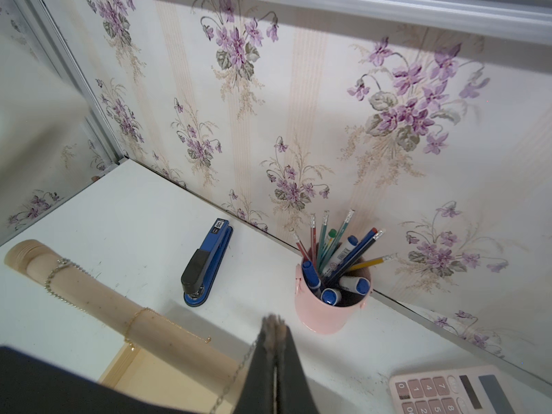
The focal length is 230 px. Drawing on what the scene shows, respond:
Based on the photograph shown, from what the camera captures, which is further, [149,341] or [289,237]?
[289,237]

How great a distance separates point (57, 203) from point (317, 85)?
0.69 m

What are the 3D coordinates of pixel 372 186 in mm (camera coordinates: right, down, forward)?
(131, -26, 320)

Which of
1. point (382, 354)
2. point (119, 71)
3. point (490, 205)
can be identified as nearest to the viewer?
point (490, 205)

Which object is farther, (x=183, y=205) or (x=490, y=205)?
(x=183, y=205)

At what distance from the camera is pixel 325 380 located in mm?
336

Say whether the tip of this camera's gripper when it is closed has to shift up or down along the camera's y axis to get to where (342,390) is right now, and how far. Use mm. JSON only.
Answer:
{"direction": "down", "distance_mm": 190}

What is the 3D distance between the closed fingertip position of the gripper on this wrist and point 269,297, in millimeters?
324

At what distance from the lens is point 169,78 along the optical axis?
383 millimetres

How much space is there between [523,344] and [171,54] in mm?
664

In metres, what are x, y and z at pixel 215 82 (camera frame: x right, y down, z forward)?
(-0.091, -0.174, 0.345)

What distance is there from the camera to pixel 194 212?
51.3cm

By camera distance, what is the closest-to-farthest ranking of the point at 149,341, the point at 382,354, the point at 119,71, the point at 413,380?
the point at 149,341 → the point at 413,380 → the point at 382,354 → the point at 119,71

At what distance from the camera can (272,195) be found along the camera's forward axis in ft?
1.42

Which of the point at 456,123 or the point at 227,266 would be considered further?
the point at 227,266

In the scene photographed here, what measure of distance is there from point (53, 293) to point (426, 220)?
38.8 cm

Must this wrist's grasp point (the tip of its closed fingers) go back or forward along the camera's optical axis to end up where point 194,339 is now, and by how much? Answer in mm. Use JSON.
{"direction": "forward", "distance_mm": 48}

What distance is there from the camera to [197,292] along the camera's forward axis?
391 millimetres

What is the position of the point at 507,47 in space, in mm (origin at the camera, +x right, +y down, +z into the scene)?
(180, -116, 184)

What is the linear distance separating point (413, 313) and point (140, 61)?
0.62 metres

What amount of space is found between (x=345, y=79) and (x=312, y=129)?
7.1cm

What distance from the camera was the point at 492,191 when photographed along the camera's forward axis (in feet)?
0.83

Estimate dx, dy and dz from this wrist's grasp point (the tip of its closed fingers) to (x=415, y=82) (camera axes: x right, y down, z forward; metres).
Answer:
(0.136, -0.162, 0.132)

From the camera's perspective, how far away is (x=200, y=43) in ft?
1.04

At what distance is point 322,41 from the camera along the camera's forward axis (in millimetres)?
245

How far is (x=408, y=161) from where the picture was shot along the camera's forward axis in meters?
0.28

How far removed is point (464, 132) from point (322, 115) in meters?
0.15
